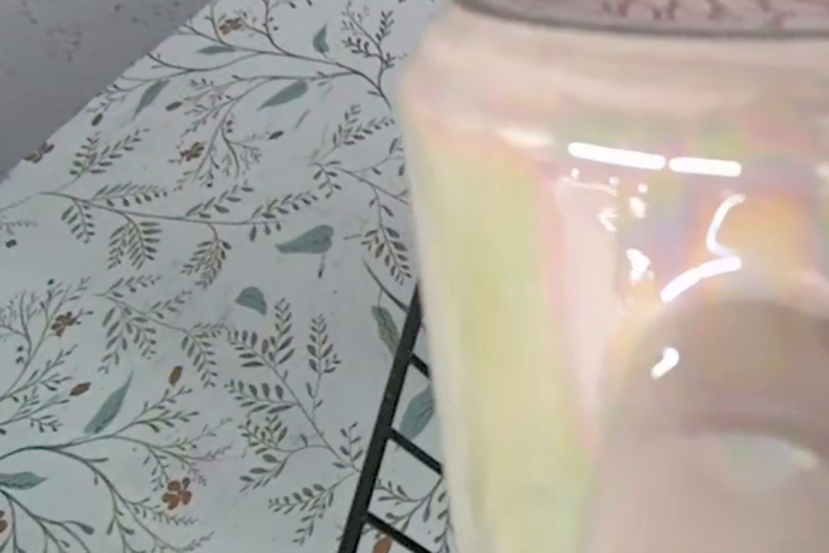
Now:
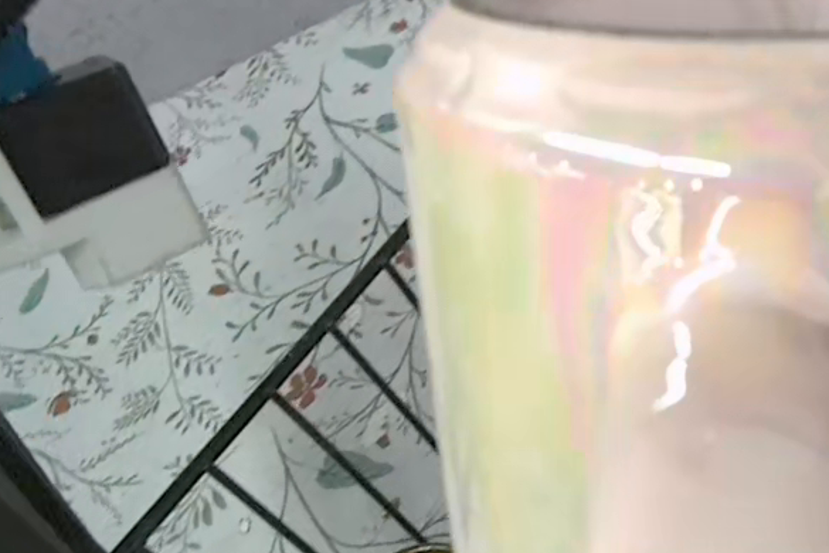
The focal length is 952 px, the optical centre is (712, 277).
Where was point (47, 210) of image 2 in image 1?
moved
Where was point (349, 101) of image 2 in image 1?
out of view
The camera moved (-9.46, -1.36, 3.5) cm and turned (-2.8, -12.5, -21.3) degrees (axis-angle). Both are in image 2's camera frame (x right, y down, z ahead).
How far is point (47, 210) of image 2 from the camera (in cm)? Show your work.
Match in image 1: it moved, so can't triangulate
Depth ≈ 21.9 cm
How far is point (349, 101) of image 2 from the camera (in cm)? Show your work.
Match in image 1: out of view, so can't triangulate
Depth ≈ 52.9 cm
